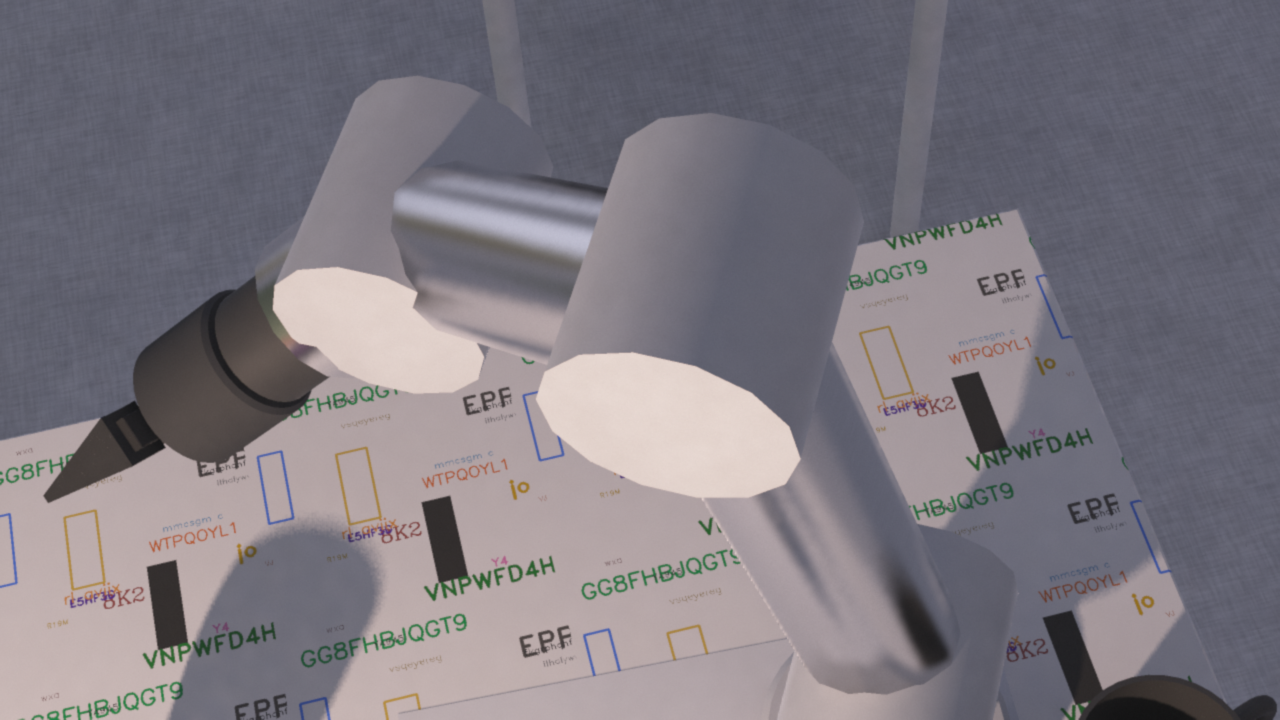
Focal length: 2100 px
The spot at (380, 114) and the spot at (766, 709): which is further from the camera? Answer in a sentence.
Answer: Of the spot at (380, 114) and the spot at (766, 709), the camera is farther from the spot at (766, 709).
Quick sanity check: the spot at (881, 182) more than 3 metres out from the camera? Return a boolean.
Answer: False
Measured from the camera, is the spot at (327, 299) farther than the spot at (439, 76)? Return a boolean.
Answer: False
